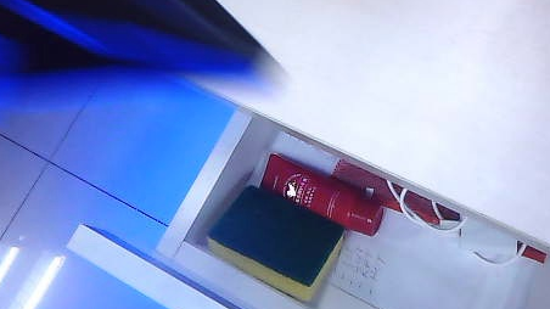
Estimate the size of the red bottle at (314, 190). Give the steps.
Physical span: about 12.2 cm
Opposite edges: (267, 168), (380, 222)
Span in the image = sqrt((380 - 267)^2 + (222 - 168)^2) = 125 px
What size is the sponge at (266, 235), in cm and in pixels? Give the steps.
Physical span: about 10.5 cm
Opposite edges: (224, 214), (329, 267)
Span in the image = sqrt((329 - 224)^2 + (267 - 214)^2) = 118 px
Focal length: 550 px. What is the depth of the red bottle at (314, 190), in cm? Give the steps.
Distance from the camera = focal length * physical span / span in the image = 550 * 12.2 / 125 = 53.7 cm
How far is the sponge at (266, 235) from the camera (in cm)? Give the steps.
Distance from the camera = focal length * physical span / span in the image = 550 * 10.5 / 118 = 48.9 cm
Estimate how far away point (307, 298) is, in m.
0.469
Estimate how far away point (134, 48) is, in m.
0.163
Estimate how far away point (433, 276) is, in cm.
49.3
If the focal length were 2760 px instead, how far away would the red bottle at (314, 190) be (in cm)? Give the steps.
Distance from the camera = focal length * physical span / span in the image = 2760 * 12.2 / 125 = 269.4 cm
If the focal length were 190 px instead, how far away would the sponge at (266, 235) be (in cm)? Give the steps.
Distance from the camera = focal length * physical span / span in the image = 190 * 10.5 / 118 = 16.9 cm
